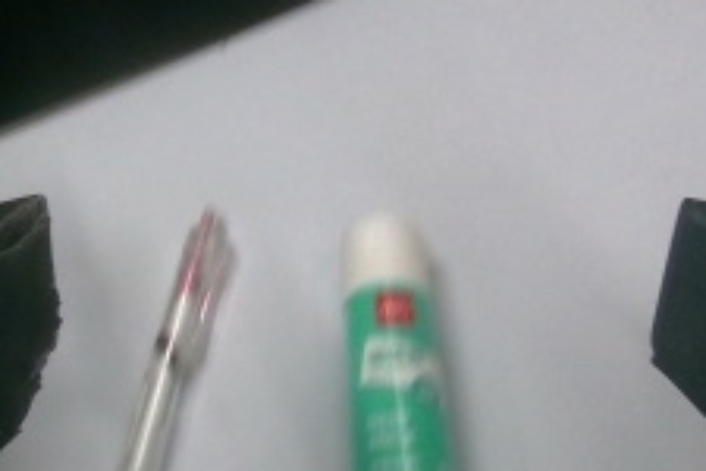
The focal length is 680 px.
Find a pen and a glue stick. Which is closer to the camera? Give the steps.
Pen: pixel (167, 406), depth ≈ 20.0 cm
Glue stick: pixel (390, 406), depth ≈ 16.4 cm
Comparison: 16.4 < 20.0
Answer: glue stick
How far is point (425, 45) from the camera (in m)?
0.301
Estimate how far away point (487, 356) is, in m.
0.194
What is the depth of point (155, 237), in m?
0.253
